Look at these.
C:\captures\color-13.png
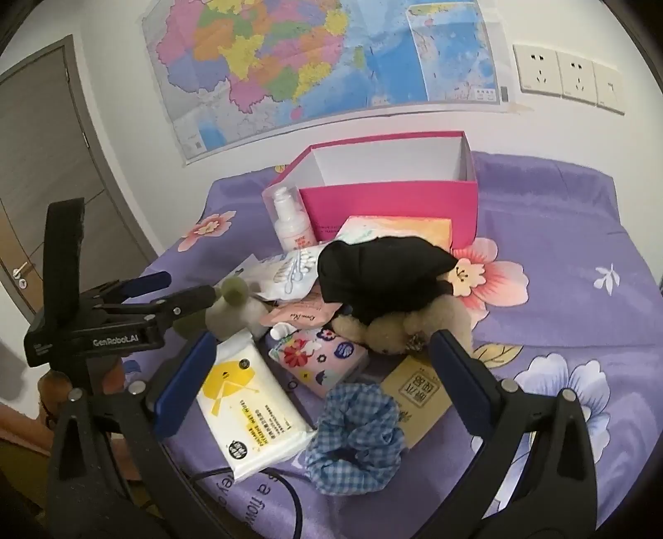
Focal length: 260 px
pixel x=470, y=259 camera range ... 265 mm
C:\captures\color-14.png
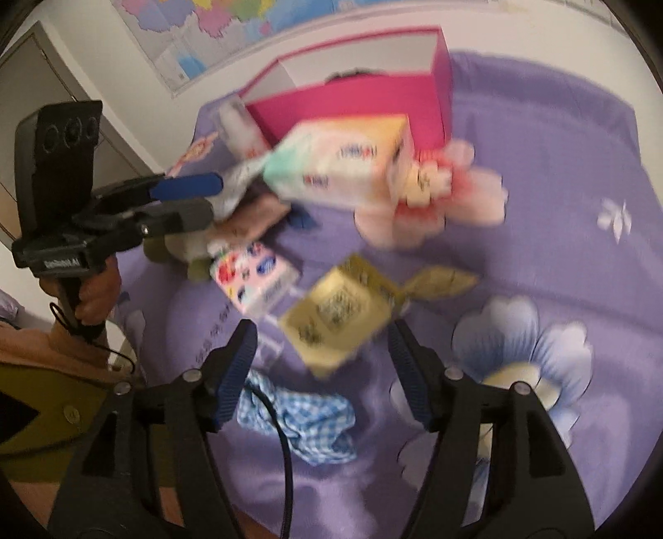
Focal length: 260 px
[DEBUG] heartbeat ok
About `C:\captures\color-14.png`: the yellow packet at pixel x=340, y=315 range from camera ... 155 mm
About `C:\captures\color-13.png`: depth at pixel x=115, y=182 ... 1062 mm
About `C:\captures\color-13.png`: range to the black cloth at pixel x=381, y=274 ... 165 mm
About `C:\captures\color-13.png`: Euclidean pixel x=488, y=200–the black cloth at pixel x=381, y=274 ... 317 mm
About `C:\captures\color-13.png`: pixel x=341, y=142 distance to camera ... 425 mm
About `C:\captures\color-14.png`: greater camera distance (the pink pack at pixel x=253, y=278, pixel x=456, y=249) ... the pink pack at pixel x=253, y=278
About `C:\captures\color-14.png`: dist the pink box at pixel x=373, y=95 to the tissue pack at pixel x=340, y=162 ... 81 mm
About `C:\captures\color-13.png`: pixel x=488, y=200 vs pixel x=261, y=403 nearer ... pixel x=261, y=403
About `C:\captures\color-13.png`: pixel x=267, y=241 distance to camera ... 434 mm
